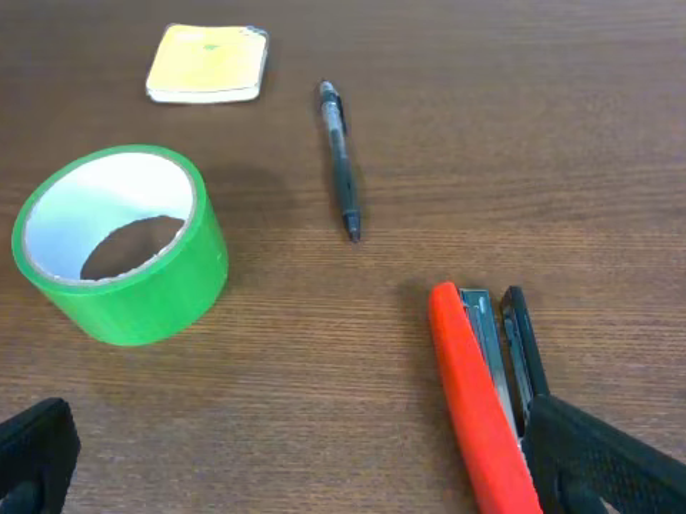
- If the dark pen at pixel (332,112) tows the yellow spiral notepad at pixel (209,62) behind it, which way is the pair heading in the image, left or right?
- Right.
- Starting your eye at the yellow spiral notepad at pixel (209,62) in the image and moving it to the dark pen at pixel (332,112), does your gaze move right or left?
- Right.
